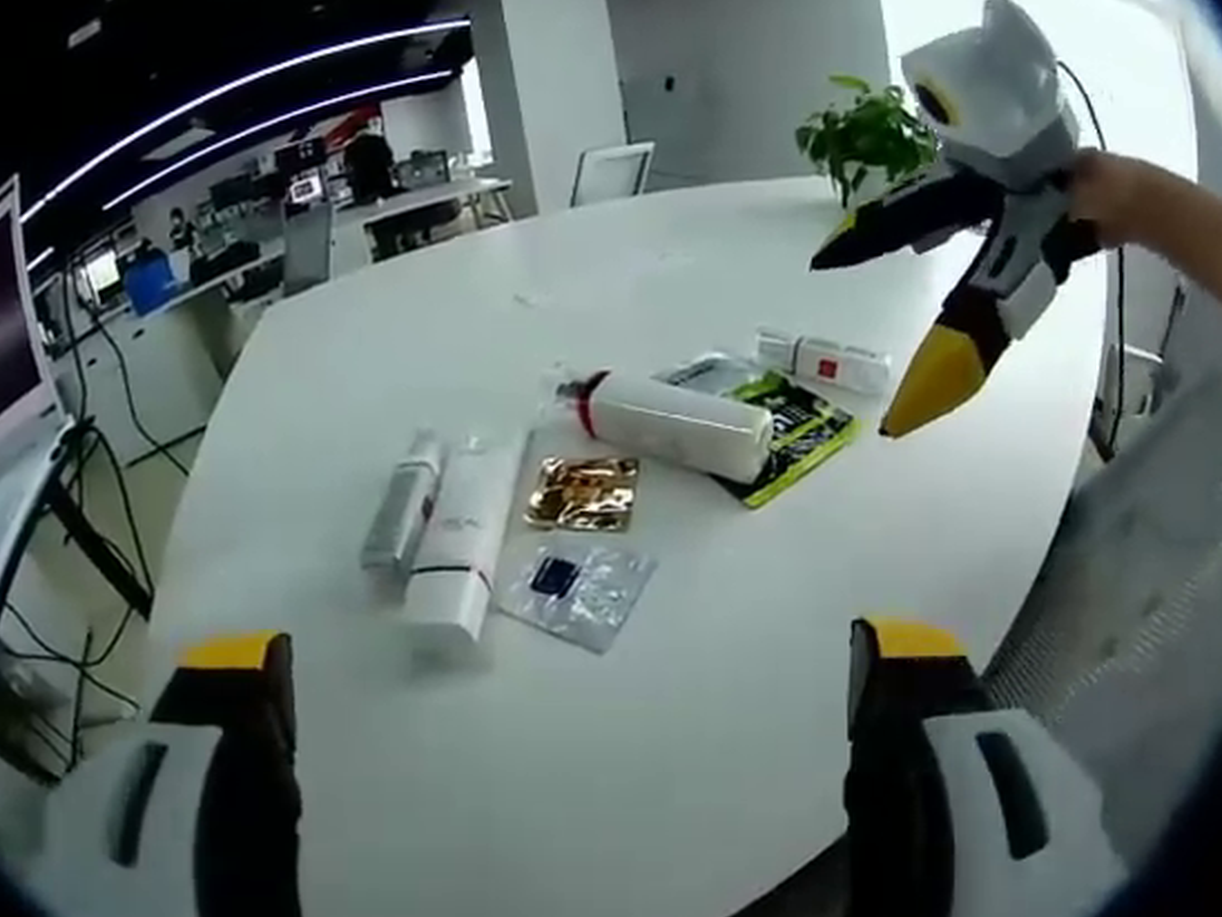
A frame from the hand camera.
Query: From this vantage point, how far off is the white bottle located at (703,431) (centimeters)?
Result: Close to 28 cm.
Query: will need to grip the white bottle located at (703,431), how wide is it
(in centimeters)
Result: 5 cm or so.
